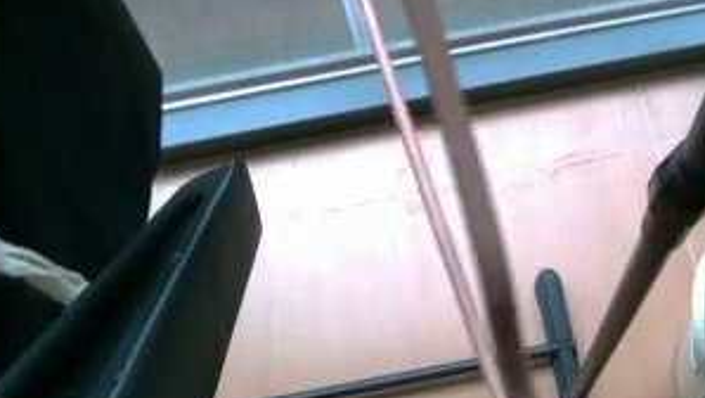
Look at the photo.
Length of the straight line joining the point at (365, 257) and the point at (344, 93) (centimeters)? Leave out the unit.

27.9

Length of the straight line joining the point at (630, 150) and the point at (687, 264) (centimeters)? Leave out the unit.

21.1

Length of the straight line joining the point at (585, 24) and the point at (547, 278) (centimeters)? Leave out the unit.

44.0

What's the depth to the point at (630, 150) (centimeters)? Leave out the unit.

120.1

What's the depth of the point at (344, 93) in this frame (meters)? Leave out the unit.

1.304

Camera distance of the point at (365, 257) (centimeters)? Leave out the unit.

122.8

